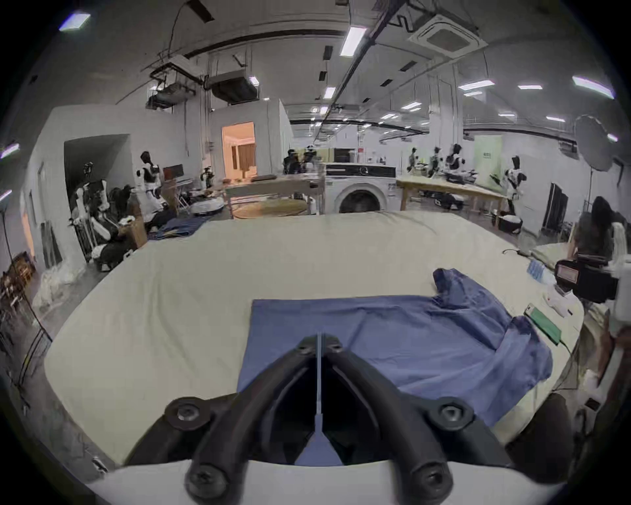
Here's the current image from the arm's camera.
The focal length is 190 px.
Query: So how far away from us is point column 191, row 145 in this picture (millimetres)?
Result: about 4260 millimetres
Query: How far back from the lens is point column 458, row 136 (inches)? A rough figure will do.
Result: about 173 inches
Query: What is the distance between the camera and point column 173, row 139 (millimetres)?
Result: about 3704 millimetres
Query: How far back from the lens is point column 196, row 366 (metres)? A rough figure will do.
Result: about 0.25 metres
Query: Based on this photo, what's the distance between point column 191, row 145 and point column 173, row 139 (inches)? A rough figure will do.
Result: about 25 inches
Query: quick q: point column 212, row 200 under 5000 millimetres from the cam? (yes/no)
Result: yes
